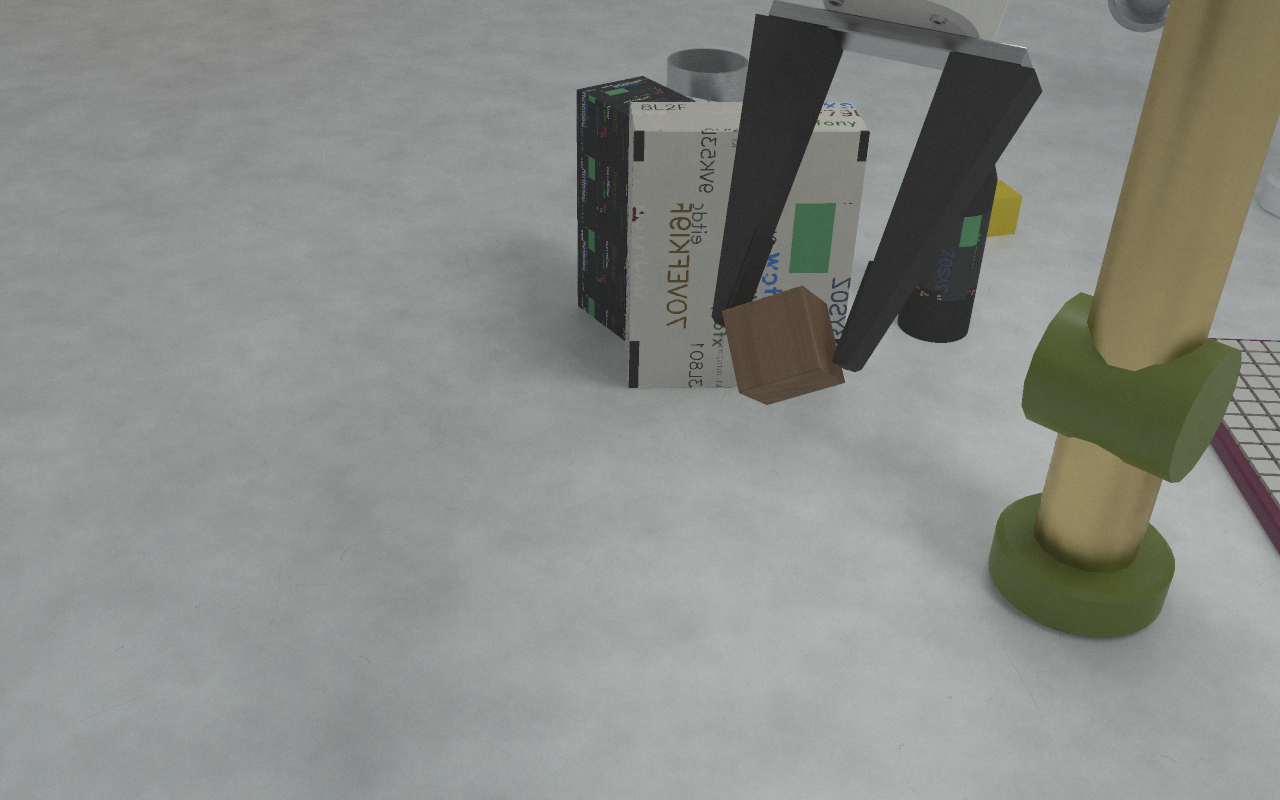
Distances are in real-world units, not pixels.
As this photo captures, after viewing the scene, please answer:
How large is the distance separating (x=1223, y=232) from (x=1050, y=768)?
0.29 metres

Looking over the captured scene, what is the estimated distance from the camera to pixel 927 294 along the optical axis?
1001mm

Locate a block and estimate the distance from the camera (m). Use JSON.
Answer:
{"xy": [782, 346], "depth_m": 0.378}

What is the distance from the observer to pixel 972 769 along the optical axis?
64.5 cm

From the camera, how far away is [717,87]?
131.7cm

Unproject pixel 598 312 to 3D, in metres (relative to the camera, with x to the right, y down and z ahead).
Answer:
(-0.035, -0.074, 1.033)

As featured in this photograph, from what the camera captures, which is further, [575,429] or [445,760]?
[575,429]

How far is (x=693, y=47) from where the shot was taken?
5.552 feet

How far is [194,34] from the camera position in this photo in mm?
1691

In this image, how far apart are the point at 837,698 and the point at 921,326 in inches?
16.67

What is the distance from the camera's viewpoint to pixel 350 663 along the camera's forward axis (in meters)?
0.70

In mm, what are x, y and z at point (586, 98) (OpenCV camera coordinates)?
(-42, -234, 946)

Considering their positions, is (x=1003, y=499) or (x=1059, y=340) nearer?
(x=1059, y=340)

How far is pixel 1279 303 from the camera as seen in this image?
109.4 centimetres

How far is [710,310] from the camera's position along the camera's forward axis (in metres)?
0.92

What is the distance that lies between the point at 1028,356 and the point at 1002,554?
12.02 inches

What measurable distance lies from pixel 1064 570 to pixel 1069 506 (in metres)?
0.04
